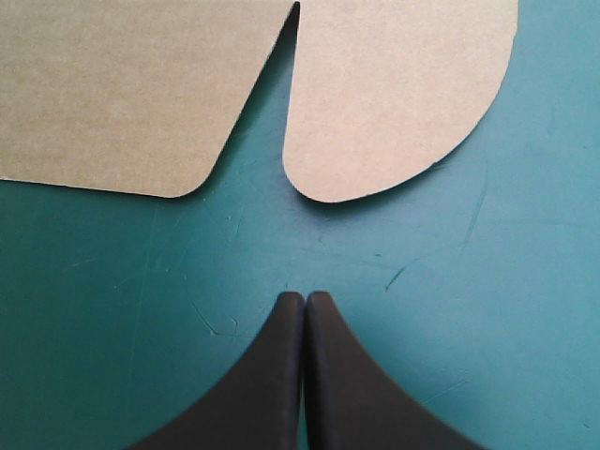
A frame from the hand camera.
Query: For this image, is the spot at x=110, y=75 less than 12 cm away from the camera? Write 1 for yes and 0 for no.
Result: 0
Query: Need depth of the spot at x=124, y=362 from the camera.
Result: 20 cm
Query: Does the gap between the lens and the spot at x=350, y=301 exceed 30 cm? Write 1 for yes and 0 for no.
Result: 0
Query: Next: the spot at x=579, y=428 or the spot at x=235, y=132, which is closer to the camera?
Result: the spot at x=579, y=428
